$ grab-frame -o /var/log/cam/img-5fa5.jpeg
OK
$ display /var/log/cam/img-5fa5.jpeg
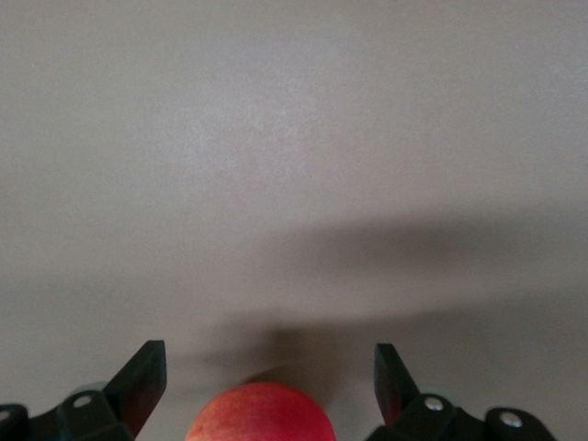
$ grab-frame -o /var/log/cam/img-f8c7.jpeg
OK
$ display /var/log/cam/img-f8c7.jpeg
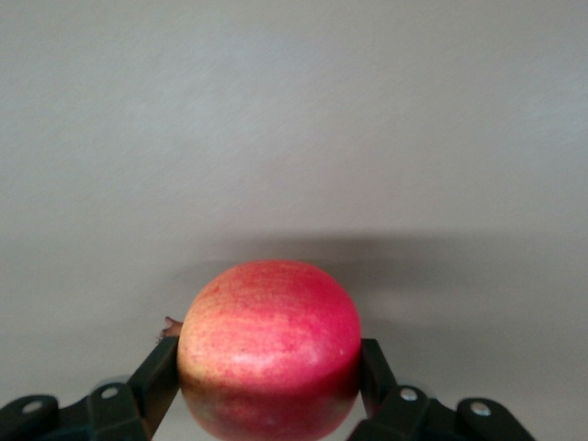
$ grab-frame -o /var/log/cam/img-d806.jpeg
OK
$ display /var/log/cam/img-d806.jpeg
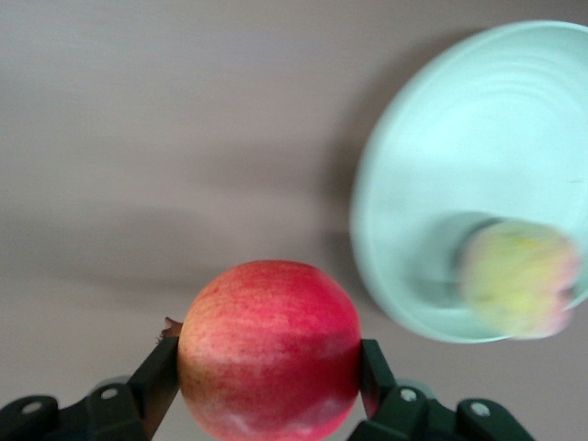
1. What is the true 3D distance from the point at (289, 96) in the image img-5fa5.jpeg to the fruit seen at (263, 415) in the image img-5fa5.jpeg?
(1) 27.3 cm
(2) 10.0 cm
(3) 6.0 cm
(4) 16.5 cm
4
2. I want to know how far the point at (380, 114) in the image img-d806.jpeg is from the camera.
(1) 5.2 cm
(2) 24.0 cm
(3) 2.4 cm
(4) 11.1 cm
2
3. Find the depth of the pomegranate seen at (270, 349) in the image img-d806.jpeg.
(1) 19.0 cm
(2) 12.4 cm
2
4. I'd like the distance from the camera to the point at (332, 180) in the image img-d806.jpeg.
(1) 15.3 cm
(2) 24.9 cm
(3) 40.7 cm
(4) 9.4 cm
2
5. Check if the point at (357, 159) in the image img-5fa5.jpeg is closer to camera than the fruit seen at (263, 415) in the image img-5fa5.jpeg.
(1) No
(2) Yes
1
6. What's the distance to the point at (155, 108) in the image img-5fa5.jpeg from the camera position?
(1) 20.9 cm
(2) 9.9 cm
1
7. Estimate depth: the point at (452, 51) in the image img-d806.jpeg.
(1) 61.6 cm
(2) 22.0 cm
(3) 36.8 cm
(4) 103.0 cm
2
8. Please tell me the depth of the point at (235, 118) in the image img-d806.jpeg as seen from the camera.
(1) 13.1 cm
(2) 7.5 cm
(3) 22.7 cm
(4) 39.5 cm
3
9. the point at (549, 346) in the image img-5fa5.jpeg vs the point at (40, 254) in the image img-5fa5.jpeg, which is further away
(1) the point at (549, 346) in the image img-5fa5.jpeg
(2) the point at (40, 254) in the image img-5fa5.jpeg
2
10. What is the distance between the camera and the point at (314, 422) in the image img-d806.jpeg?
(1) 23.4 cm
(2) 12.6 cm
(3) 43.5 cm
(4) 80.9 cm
2
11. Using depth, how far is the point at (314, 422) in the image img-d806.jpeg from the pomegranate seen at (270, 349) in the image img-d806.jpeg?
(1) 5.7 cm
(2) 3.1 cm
2
